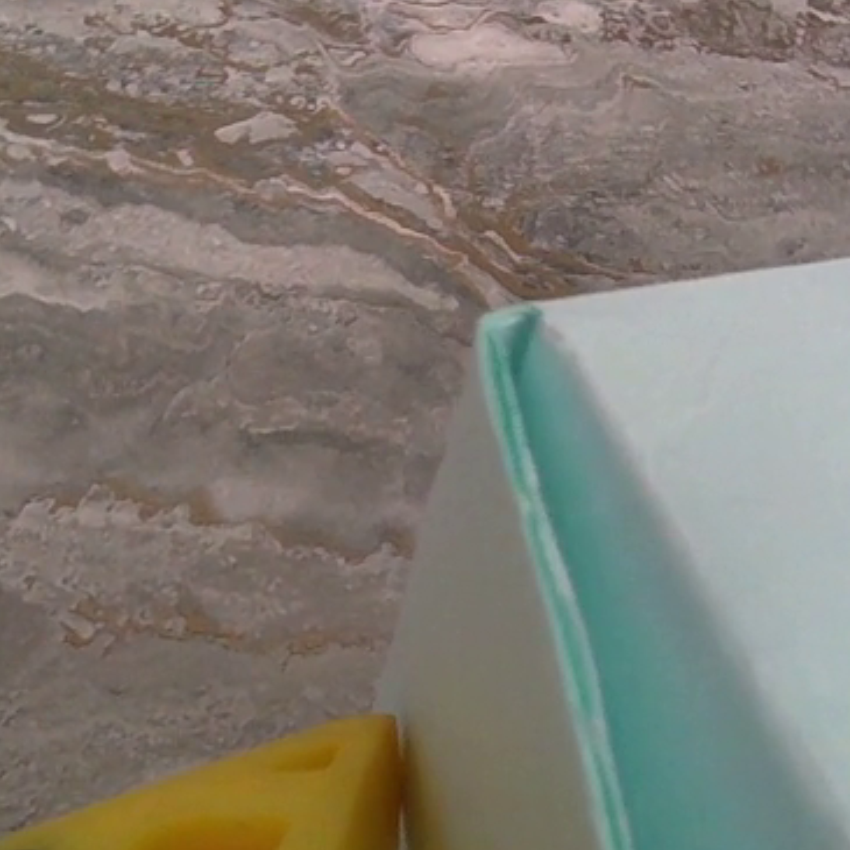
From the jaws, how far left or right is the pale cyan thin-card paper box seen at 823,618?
1.8 cm to the right
